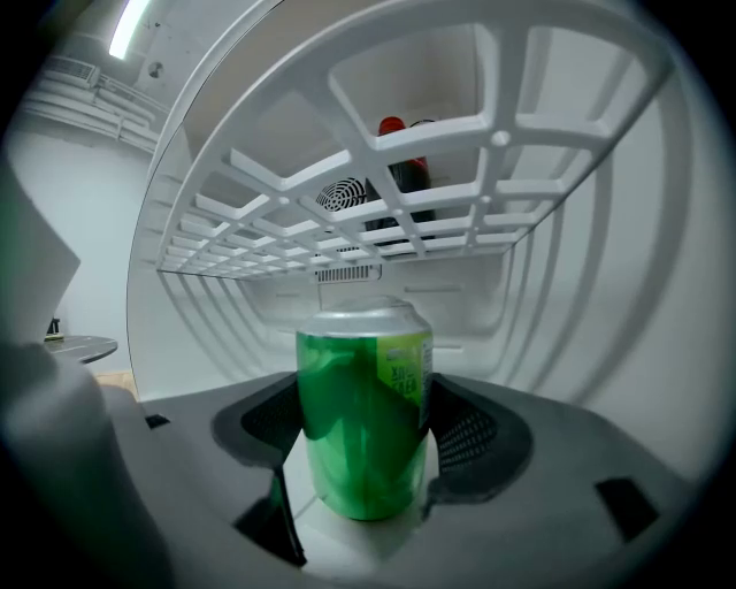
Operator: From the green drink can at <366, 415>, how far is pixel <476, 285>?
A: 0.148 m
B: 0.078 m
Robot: A
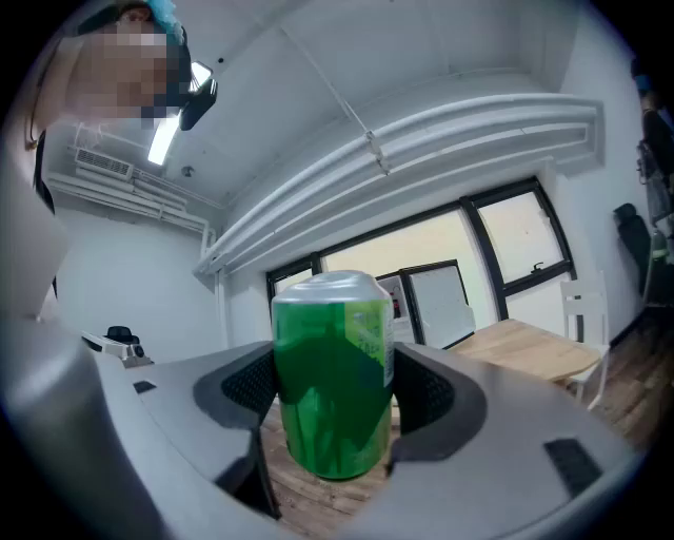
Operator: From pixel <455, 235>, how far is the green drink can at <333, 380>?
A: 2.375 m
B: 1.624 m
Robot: B
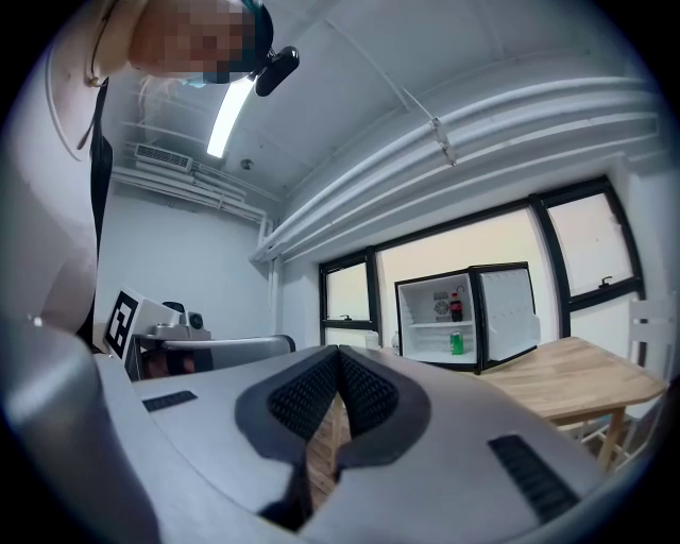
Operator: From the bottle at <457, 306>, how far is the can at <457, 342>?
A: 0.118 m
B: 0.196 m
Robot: B
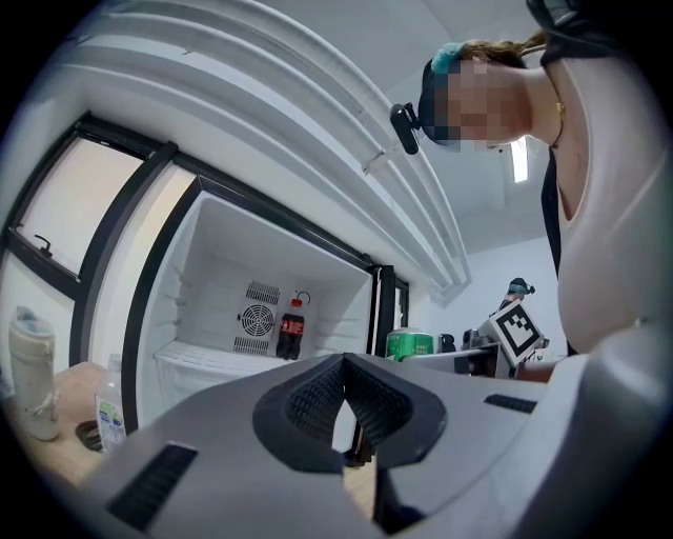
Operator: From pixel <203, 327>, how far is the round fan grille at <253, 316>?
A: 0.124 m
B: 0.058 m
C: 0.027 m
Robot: A
